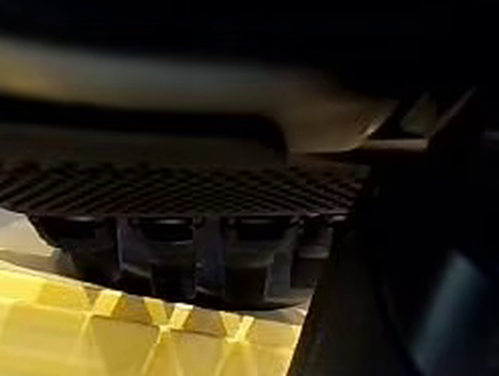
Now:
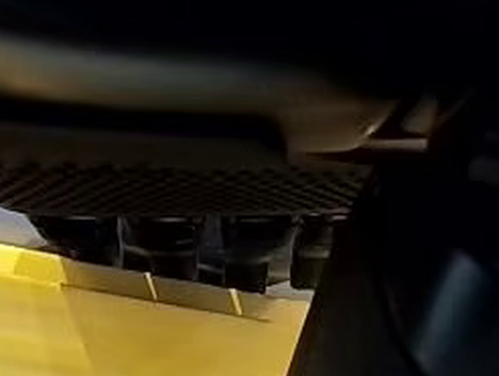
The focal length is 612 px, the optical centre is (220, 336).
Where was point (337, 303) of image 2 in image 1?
on the gripper
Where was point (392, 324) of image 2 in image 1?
on the gripper
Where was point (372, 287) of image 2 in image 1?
on the gripper
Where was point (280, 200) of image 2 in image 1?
on the gripper
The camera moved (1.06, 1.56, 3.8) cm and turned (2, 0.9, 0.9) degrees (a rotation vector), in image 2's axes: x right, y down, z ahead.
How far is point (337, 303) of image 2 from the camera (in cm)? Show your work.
Same point in image 1: it moves with the camera, so can't triangulate
Estimated depth ~ 6.5 cm
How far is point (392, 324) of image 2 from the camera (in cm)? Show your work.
Same point in image 1: it moves with the camera, so can't triangulate
Estimated depth ~ 5.7 cm
